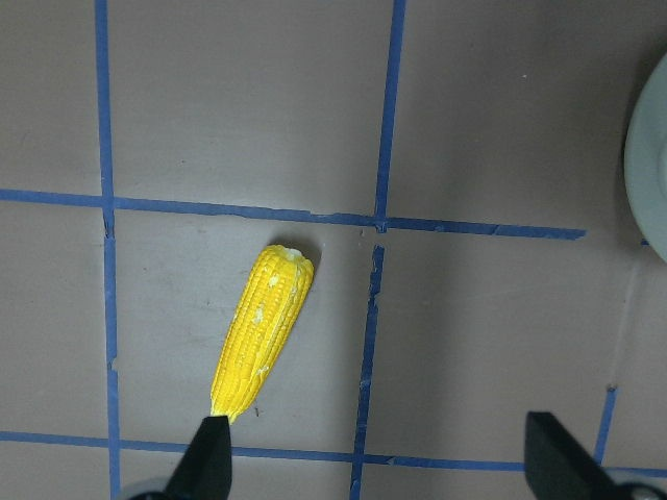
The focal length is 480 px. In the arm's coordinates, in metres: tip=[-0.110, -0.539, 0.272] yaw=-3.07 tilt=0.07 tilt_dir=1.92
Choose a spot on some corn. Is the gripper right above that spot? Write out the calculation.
Corn: pixel (281, 275)
Where the gripper would land: (346, 261)
Gap right in the picture ≈ -0.054 m
Gap up in the picture ≈ -0.001 m
Picture right, in the arm's axes = (cos(yaw), sin(yaw)) = (cos(-3.07), sin(-3.07)) = (-0.997, -0.072)
Picture up, in the arm's axes = (-sin(yaw), cos(yaw)) = (0.072, -0.997)
Move = gap right * picture right + gap up * picture up = -0.054 * (-0.997, -0.072) + (-0.001) * (0.072, -0.997) = (0.054, 0.005) m
Goal = tip + move = (-0.110, -0.539) + (0.054, 0.005) = (-0.056, -0.534) m
Distance to move = sqrt(0.054^2 + 0.005^2) = 0.054 m
Lined up (within 0.02 m)? 0.054 >= 0.02, so no
